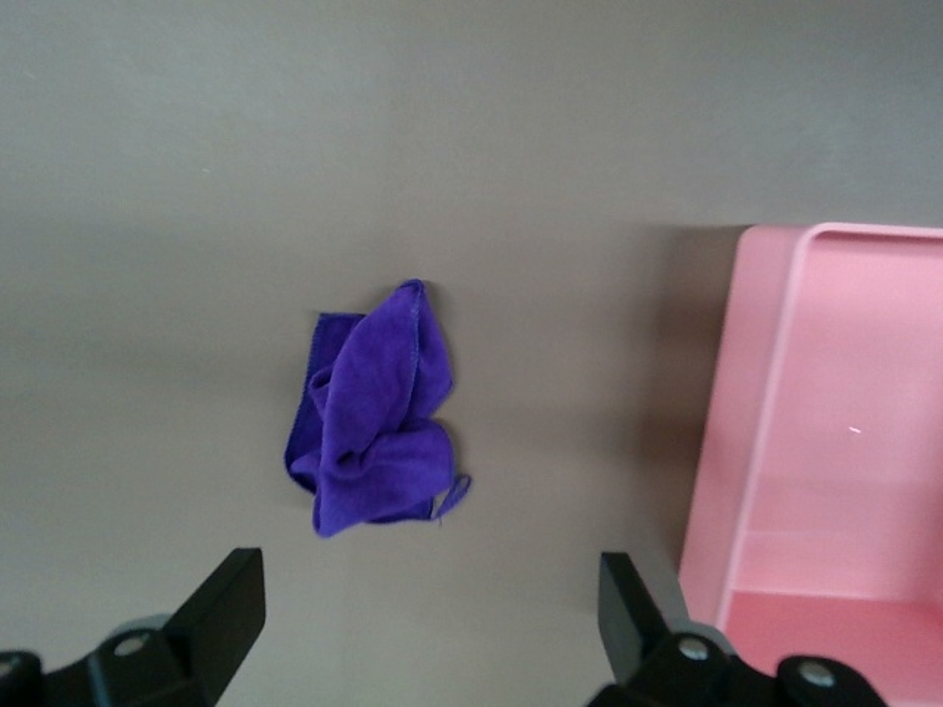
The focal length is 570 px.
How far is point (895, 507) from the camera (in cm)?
44.8
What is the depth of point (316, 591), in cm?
50.2
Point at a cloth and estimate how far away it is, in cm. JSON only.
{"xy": [369, 449], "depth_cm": 40.3}
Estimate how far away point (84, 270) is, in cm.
42.2
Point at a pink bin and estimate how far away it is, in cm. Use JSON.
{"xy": [814, 545], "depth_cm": 46.2}
